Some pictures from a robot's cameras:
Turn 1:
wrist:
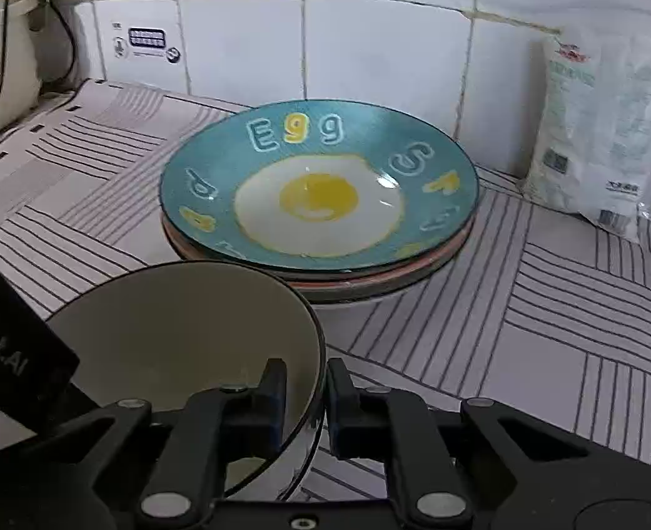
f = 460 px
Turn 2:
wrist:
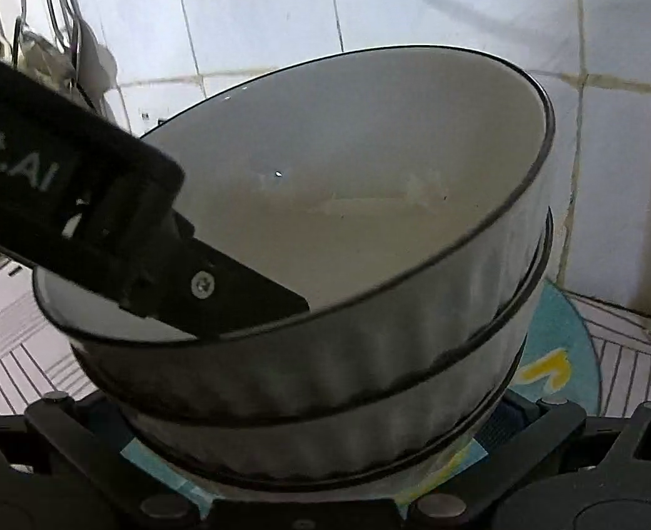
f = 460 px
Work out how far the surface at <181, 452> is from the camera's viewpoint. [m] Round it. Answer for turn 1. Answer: ~0.07 m
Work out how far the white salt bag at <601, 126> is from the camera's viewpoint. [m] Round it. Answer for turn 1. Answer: ~0.26 m
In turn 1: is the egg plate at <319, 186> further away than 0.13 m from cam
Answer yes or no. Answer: Yes
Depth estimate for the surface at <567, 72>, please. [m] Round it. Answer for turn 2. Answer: ~0.20 m
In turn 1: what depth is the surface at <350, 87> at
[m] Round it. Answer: ~0.39 m
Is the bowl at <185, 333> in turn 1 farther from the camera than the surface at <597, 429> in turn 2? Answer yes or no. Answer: Yes
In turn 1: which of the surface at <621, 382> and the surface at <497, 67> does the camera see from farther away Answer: The surface at <497, 67>
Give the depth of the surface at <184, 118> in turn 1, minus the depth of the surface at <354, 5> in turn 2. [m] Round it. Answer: 0.18 m
